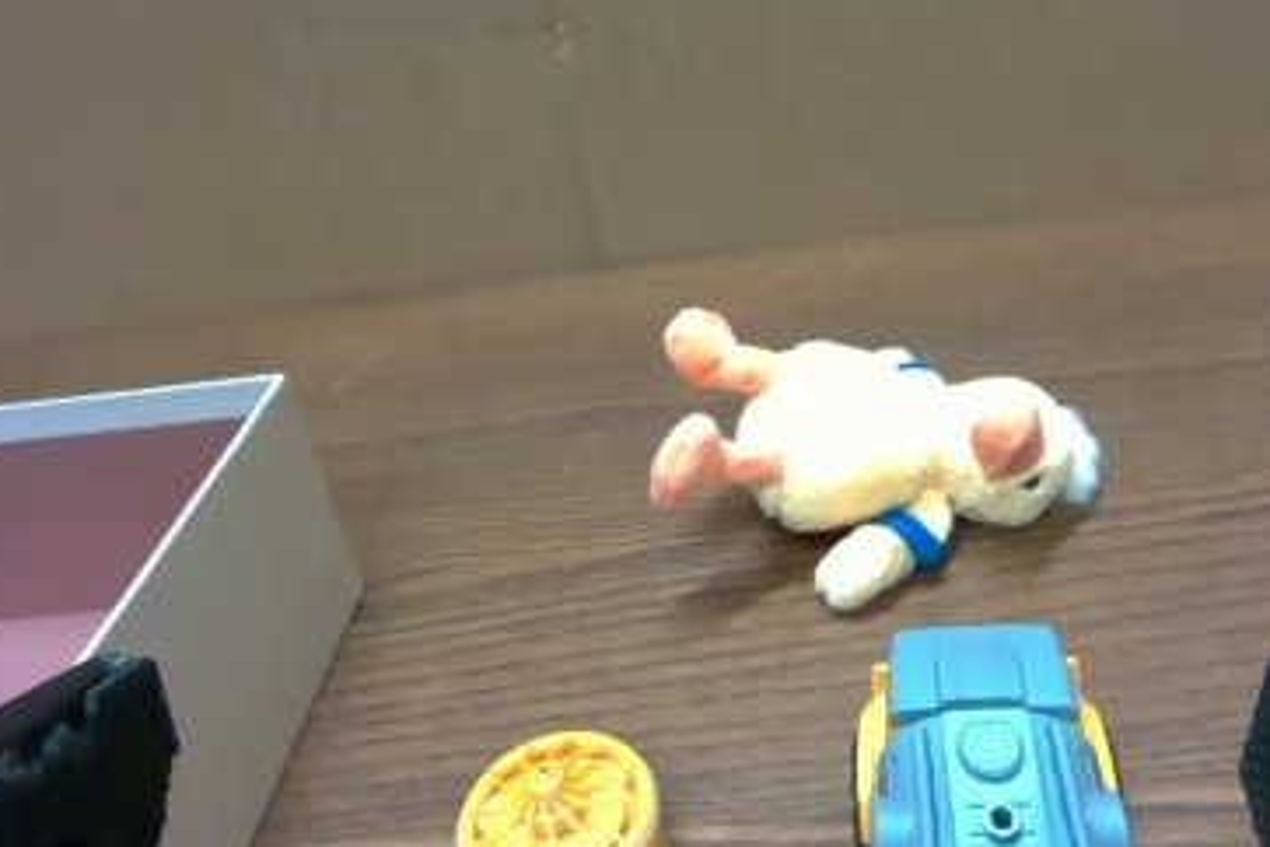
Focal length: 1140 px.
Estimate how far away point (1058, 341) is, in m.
0.502
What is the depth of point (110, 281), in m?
0.657
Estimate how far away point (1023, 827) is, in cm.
21.1
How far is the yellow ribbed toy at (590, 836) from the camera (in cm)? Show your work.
Physical size ~ 5.1 cm
Opposite edges: (460, 836), (662, 836)
Apparent size = 662 - 460 = 202 px
Distance = focal length * physical size / apparent size = 1140 * 5.1 / 202 = 28.8 cm
